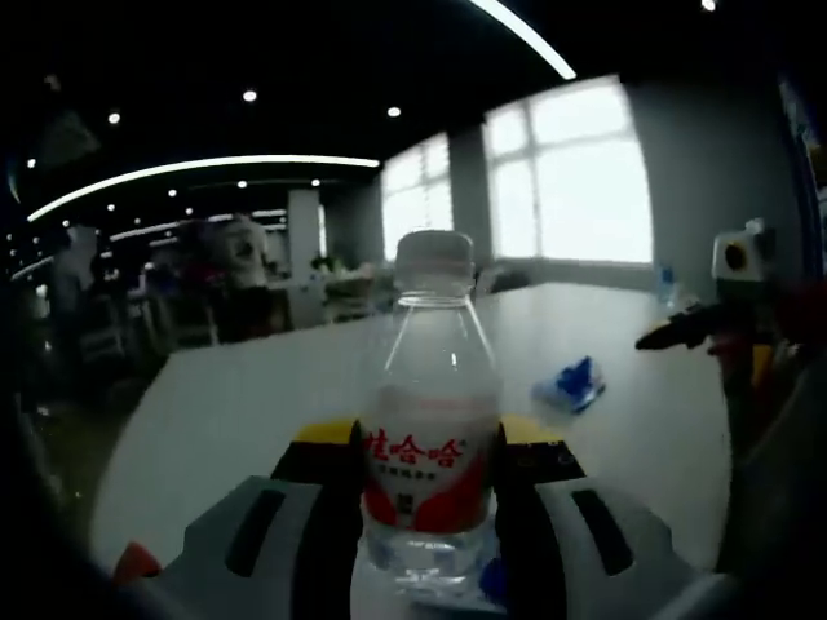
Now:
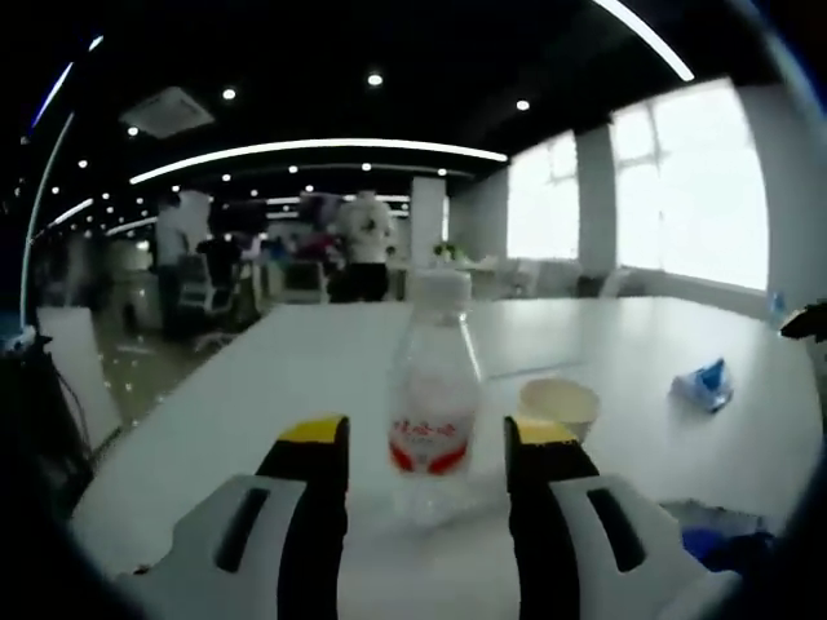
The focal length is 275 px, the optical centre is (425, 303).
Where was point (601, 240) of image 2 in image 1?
[476, 236]
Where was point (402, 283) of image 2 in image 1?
[286, 303]
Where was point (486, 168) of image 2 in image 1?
[359, 175]
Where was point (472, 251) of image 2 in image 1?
[349, 260]
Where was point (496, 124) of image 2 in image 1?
[368, 132]
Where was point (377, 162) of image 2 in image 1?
[253, 178]
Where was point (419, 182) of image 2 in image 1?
[294, 195]
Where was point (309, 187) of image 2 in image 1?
[189, 210]
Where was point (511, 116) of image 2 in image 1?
[382, 123]
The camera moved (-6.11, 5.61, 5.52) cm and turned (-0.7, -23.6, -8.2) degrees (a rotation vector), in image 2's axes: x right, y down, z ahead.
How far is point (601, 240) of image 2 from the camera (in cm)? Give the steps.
In image 1: (476, 236)
Lens distortion: too large to triangulate
Estimated depth: about 255.9 cm
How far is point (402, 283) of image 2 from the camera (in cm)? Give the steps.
In image 1: (286, 303)
Lens distortion: too large to triangulate
Estimated depth: about 321.7 cm
